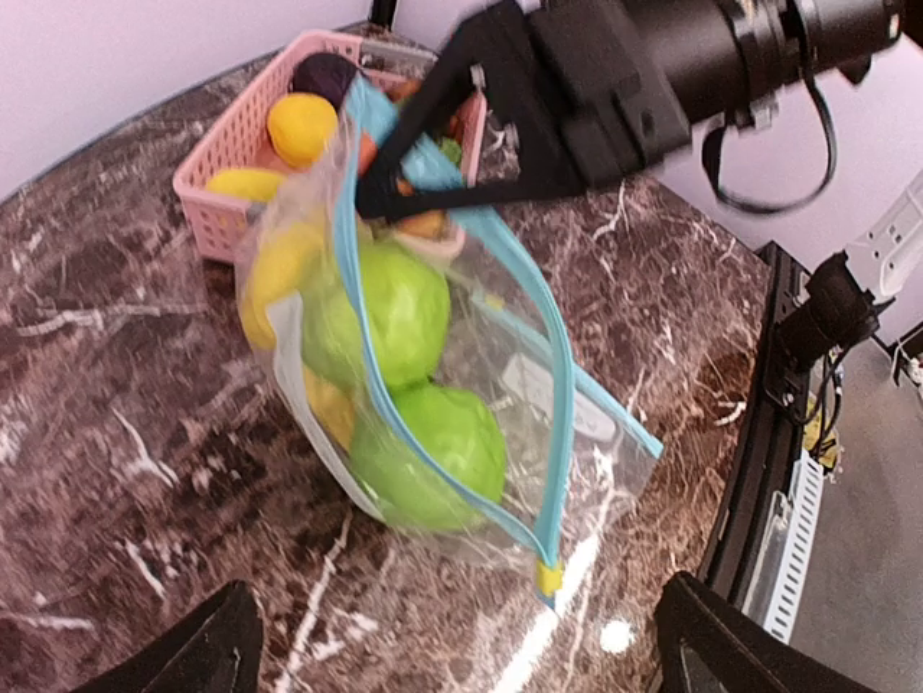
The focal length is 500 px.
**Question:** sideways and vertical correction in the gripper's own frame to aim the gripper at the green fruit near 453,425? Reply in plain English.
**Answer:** To center the green fruit near 453,425 on the tool axis, the gripper moves 0.1 cm left and 3.1 cm down.

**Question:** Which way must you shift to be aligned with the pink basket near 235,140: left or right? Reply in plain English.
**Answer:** For alignment with the pink basket, the direction of travel is left.

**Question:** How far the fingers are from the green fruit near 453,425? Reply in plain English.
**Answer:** From the end effector fingertips to the green fruit near 453,425 it is 12.5 cm.

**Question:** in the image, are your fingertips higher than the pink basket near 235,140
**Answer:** No.

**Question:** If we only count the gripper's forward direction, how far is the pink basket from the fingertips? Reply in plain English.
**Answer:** Along the tool axis, the pink basket sits beyond the tool tip by 34.5 cm.

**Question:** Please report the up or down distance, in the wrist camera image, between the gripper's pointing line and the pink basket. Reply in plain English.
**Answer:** In the tool frame, the pink basket's up/down displacement from the approach line is 9.8 cm up.

